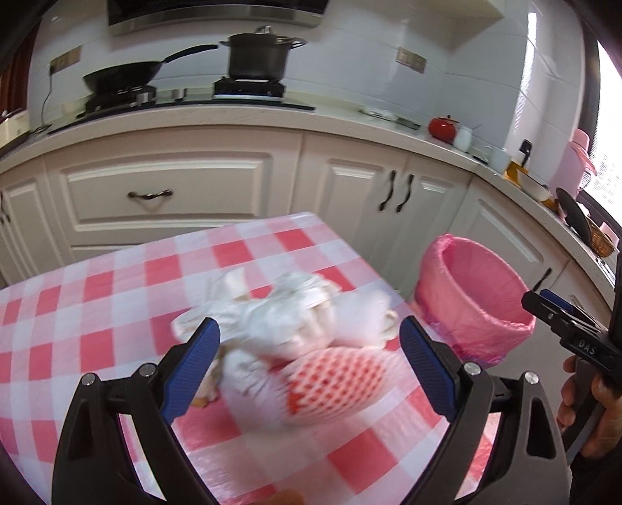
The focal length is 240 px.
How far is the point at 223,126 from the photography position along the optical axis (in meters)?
0.429

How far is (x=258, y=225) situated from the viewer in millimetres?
438

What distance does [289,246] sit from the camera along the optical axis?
407mm

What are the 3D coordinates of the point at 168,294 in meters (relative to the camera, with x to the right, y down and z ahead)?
(-0.188, 0.052, 0.278)

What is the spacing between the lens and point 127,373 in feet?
0.590

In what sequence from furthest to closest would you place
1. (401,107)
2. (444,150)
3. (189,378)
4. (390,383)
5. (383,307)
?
(401,107) → (444,150) → (383,307) → (390,383) → (189,378)

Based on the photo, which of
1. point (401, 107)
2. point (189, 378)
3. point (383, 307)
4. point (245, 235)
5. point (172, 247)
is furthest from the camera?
point (401, 107)

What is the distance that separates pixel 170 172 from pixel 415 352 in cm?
57.7

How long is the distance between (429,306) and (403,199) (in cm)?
43.0

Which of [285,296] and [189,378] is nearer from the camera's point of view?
[189,378]

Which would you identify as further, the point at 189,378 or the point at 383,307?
the point at 383,307

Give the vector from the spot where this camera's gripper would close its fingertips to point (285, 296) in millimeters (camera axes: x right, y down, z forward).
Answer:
(-19, -1, 60)

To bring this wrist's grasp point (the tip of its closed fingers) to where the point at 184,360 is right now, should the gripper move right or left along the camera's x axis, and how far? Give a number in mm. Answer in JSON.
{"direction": "left", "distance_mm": 48}

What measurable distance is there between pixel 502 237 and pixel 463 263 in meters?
0.303

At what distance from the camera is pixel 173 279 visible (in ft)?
0.983

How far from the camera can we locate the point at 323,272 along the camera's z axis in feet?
1.217

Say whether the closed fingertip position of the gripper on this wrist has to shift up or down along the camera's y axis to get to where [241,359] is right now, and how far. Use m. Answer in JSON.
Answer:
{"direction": "down", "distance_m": 0.060}

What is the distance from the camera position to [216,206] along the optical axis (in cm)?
55.8

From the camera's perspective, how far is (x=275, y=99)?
57.7 cm

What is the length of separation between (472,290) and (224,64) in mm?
1170

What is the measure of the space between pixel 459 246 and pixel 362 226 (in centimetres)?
33.8

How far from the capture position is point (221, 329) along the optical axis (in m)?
0.178

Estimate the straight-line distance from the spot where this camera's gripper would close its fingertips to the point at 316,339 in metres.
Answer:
0.069

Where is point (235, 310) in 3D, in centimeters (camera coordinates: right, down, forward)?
(-6.0, 4.5, 18.5)

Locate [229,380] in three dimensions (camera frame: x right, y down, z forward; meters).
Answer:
(-0.074, 0.115, 0.192)

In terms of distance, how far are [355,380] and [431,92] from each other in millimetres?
1395

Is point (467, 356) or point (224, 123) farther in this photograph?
point (224, 123)
